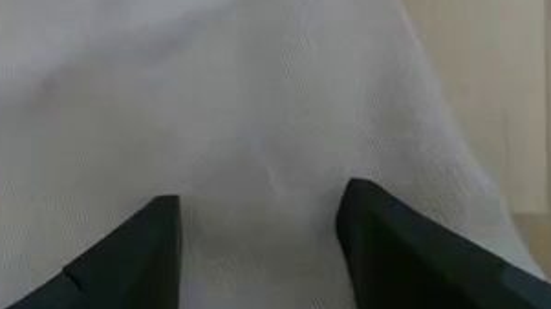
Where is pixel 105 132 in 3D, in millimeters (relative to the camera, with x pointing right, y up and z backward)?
(-32, 4, -108)

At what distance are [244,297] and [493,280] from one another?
4.9cm

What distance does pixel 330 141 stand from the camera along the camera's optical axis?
10.9 cm

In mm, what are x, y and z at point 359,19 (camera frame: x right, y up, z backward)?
(15, 25, -109)

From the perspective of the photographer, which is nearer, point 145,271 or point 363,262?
point 145,271

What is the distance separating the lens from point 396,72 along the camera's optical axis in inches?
4.30

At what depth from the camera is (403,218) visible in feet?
0.309

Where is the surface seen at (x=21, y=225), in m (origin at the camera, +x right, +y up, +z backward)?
(-0.048, -0.013, -0.107)

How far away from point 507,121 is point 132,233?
68 mm

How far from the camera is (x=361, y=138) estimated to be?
0.358 feet

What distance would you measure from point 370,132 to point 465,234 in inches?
0.95

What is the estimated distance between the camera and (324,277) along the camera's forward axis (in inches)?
4.33

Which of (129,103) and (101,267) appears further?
(129,103)

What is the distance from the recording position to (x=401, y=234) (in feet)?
0.286

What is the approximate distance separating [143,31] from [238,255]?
0.045 metres

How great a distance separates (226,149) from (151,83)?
0.061 feet

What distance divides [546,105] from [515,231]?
2.3 cm

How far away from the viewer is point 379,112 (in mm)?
109

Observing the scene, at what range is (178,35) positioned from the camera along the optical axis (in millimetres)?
108

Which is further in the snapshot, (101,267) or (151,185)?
(151,185)

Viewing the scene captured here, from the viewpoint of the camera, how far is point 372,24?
109mm
